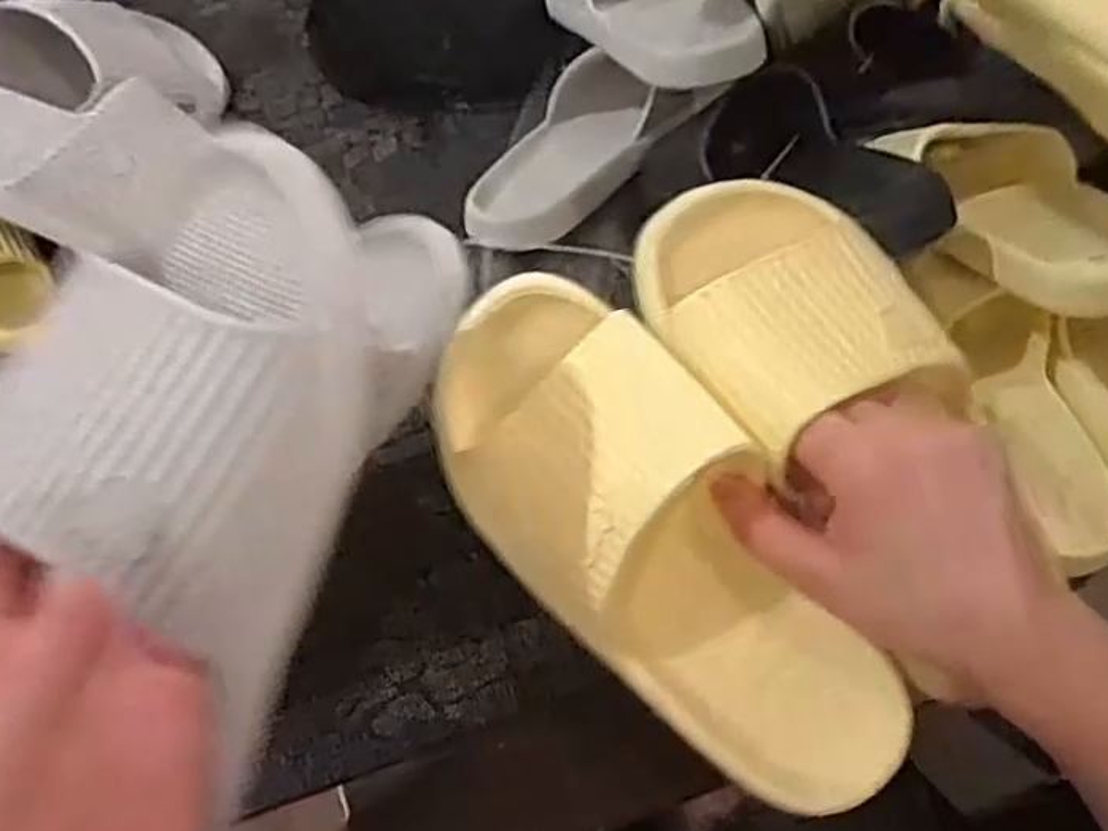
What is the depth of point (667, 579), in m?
0.348
